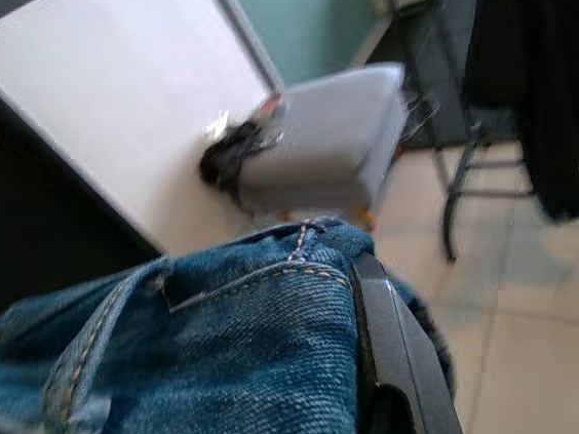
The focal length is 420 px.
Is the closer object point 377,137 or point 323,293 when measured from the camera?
point 323,293

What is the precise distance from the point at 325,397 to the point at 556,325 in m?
1.00

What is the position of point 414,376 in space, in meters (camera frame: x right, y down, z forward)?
(0.020, 0.026, 0.068)

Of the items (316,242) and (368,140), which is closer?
(316,242)

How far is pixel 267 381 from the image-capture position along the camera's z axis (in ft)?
0.23

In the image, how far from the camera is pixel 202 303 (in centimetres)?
9.9

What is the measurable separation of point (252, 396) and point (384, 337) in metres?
0.02

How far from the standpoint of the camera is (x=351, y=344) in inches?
2.84

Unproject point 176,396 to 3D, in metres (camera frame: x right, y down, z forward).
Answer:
(-0.022, 0.034, 0.081)

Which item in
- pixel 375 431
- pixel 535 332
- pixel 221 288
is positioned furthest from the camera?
pixel 535 332

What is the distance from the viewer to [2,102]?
3.106ft

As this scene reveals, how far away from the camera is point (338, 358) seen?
7.0 cm

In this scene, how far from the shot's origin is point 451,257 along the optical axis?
41.47 inches

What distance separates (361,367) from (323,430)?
0.01 meters

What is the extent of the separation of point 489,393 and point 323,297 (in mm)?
946

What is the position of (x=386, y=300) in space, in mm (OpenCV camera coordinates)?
(19, 16, 81)

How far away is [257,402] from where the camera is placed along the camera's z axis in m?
0.07

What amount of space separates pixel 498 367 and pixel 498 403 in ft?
0.23

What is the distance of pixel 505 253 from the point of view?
1.02 metres

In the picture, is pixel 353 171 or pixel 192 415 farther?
pixel 353 171

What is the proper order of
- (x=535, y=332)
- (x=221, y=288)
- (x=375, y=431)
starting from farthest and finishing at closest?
(x=535, y=332), (x=221, y=288), (x=375, y=431)

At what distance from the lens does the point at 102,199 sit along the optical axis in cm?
109.7

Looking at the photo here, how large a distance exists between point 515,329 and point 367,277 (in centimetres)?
97.3
